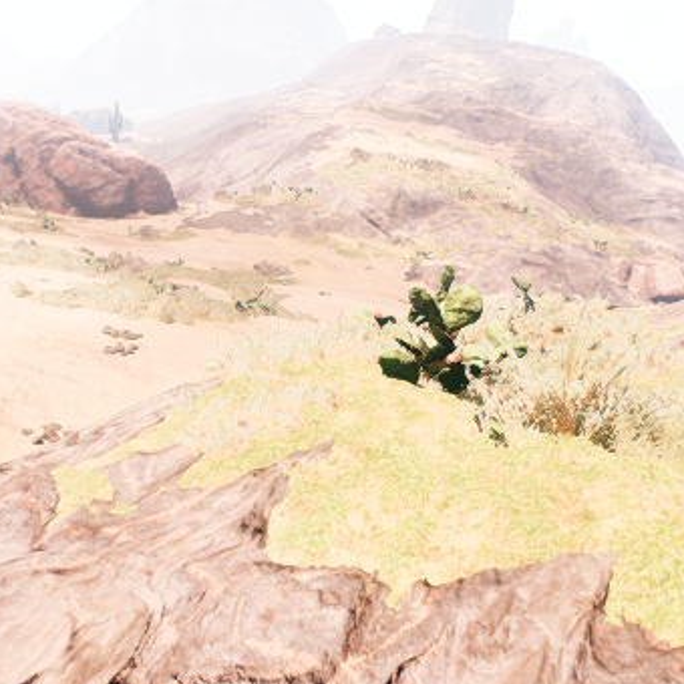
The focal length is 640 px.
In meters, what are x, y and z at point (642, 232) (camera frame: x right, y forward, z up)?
(23.40, 52.14, 8.58)

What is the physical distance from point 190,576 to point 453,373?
118 centimetres

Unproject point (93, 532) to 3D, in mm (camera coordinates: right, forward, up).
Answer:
(-838, 2108, -639)

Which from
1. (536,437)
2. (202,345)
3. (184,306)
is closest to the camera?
(536,437)

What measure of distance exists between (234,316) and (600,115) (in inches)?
2369

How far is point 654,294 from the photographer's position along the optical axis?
36.8m

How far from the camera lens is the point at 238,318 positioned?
16.0m

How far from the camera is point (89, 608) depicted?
5.88ft

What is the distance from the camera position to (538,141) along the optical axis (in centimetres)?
5869

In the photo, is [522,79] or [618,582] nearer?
[618,582]

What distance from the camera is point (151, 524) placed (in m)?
2.07

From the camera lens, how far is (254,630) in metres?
1.61

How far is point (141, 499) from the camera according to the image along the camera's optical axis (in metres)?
2.20

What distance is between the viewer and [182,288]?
17792mm

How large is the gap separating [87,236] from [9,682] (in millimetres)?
25119

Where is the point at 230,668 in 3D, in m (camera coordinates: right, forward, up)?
(-0.27, 1.54, -0.79)

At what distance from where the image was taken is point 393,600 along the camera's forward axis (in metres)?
1.57

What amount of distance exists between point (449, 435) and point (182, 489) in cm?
93

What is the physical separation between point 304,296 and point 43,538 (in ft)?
64.6

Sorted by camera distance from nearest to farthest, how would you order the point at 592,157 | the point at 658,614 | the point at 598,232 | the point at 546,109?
the point at 658,614
the point at 598,232
the point at 592,157
the point at 546,109

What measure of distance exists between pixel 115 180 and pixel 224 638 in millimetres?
32115

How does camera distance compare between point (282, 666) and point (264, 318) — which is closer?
point (282, 666)

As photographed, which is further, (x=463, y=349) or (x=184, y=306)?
(x=184, y=306)
